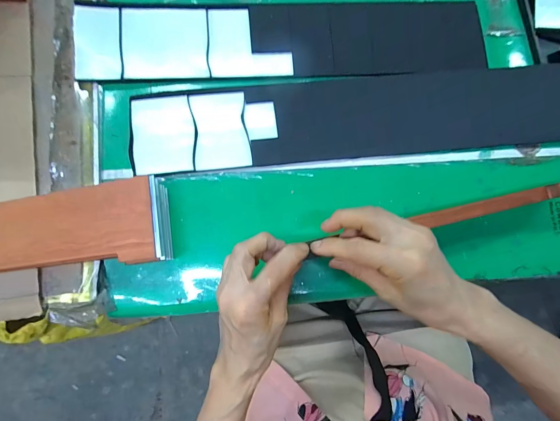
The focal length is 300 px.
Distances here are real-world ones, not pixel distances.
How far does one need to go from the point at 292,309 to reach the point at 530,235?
0.329 metres

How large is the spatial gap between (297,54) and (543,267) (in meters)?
0.394

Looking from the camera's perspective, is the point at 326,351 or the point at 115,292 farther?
the point at 326,351

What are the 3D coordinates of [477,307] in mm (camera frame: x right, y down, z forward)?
(148, 73, 220)

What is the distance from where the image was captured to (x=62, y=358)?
0.929 meters

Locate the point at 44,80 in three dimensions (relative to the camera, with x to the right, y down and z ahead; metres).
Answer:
(-0.264, -0.146, 0.340)

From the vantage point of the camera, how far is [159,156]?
1.089ft

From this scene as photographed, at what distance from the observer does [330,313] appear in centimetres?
45.8

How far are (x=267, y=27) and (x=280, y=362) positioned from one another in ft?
1.424

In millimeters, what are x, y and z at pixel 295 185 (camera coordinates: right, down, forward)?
(18, -29, 342)

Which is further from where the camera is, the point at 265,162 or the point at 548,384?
the point at 265,162

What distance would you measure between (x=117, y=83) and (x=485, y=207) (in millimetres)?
417

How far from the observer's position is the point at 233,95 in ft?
1.146

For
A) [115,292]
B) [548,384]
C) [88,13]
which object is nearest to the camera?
[548,384]

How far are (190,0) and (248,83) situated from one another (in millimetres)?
127

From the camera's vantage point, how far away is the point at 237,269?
0.239m

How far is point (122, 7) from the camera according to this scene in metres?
0.356

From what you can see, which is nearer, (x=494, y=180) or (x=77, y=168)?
(x=77, y=168)

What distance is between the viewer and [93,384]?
3.014ft

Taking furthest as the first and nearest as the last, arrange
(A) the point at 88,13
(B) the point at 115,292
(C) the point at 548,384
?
(A) the point at 88,13, (B) the point at 115,292, (C) the point at 548,384

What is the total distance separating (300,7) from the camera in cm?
37.3

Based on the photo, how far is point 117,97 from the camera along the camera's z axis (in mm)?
340

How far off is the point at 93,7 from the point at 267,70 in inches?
8.33
